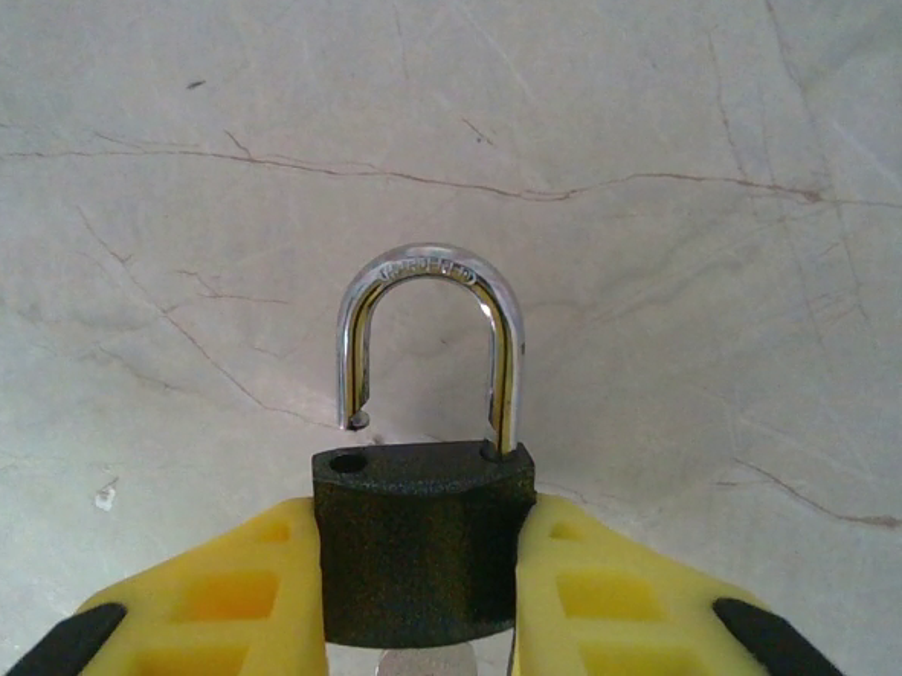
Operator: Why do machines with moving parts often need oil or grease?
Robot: Lubrication reduces friction and wear between parts that rub together.
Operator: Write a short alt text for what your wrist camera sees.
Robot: Gripper holding an open padlock
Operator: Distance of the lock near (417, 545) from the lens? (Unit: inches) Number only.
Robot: 3.1
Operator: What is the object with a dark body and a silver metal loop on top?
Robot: It is a padlock with its shackle open.
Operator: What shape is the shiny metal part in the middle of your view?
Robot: An upside-down U
